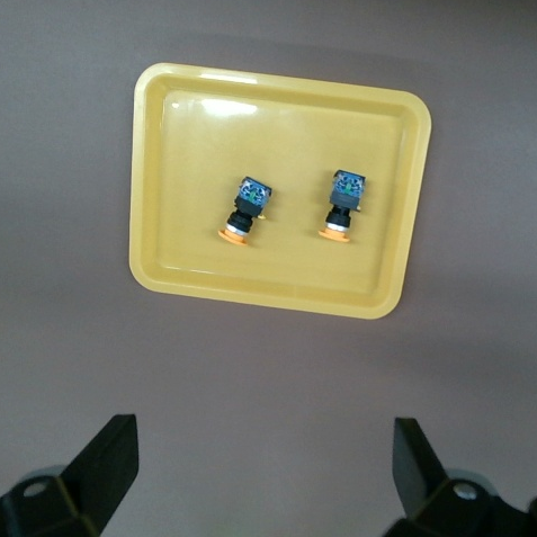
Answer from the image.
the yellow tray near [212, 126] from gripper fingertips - 434 millimeters
